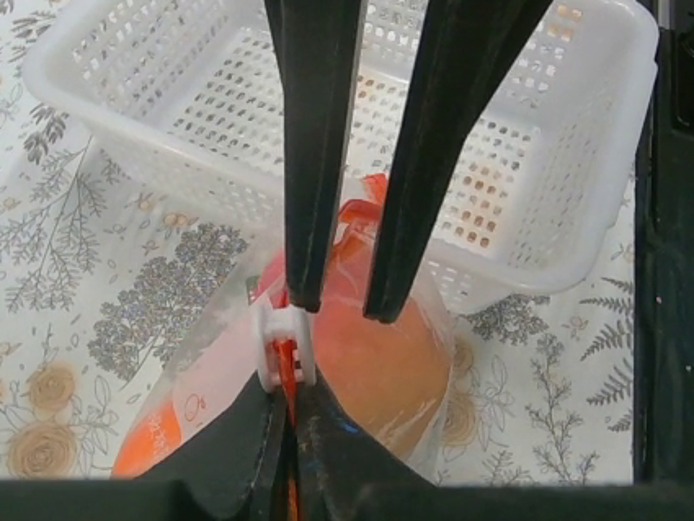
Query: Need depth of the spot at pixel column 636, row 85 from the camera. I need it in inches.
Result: about 16.1 in
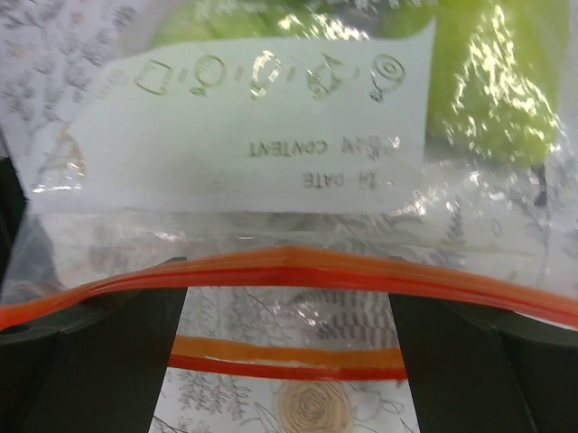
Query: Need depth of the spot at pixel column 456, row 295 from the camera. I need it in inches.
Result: about 3.9 in
